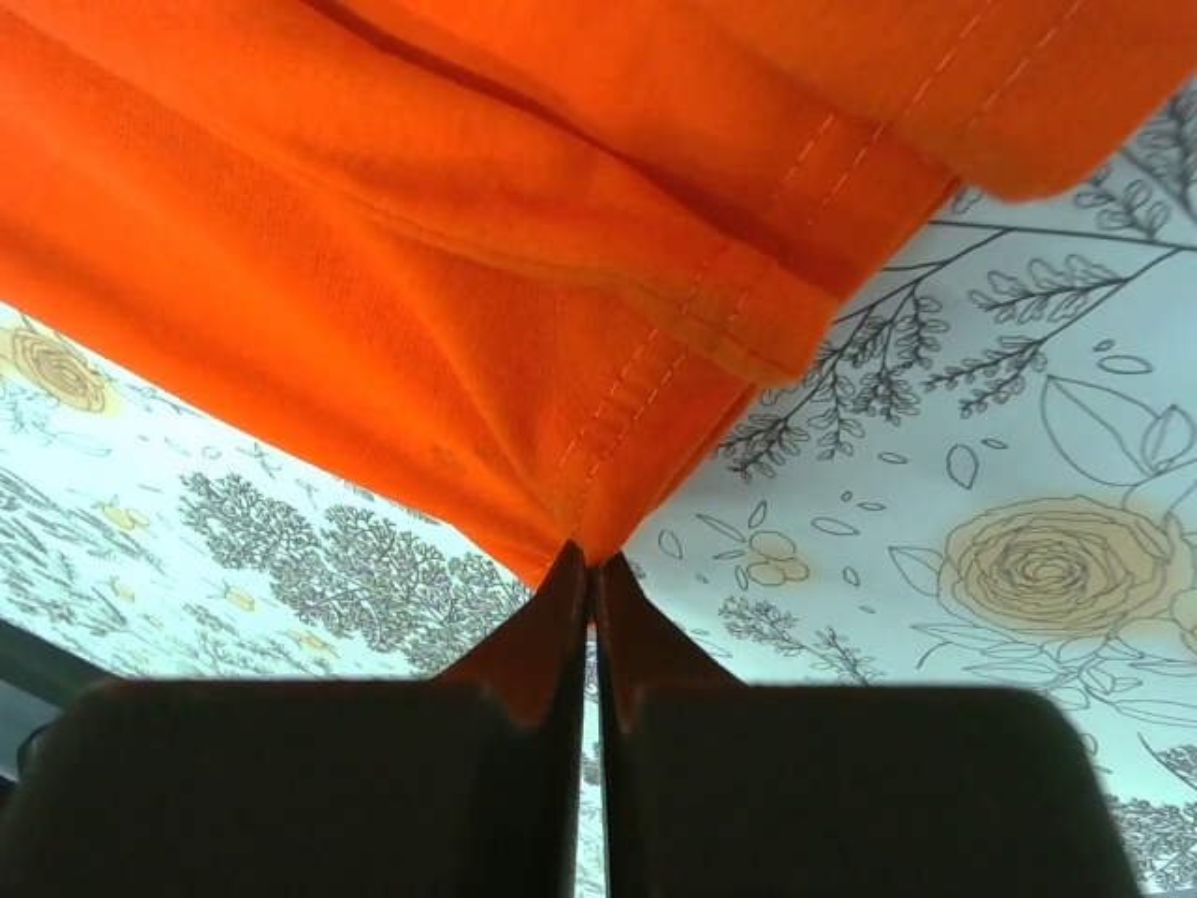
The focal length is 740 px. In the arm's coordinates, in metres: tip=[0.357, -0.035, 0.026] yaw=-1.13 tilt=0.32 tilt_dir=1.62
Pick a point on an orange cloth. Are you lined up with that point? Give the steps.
Orange cloth: at (479, 253)
Spot straight below the gripper: (613, 500)
Gap right in the picture ~ -0.021 m
Gap up in the picture ~ 0.059 m
Picture right, in the arm's axes = (cos(yaw), sin(yaw)) = (cos(-1.13), sin(-1.13)) = (0.427, -0.904)
Picture up, in the arm's axes = (-sin(yaw), cos(yaw)) = (0.904, 0.427)
Move = gap right * picture right + gap up * picture up = -0.021 * (0.427, -0.904) + 0.059 * (0.904, 0.427) = (0.044, 0.044) m
New position = tip + move = (0.357, -0.035) + (0.044, 0.044) = (0.401, 0.009) m
Distance to move = sqrt(0.044**2 + 0.044**2) = 0.062 m
Lined up (within 0.02 m)? 0.062 >= 0.02, so no
